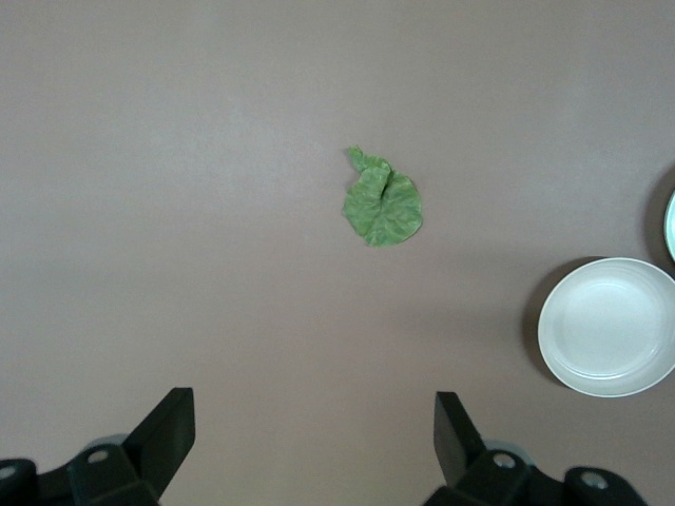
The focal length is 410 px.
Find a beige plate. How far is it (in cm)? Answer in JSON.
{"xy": [609, 328], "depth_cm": 57.1}
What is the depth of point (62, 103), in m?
0.601
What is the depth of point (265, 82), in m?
0.573
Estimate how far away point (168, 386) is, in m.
0.650
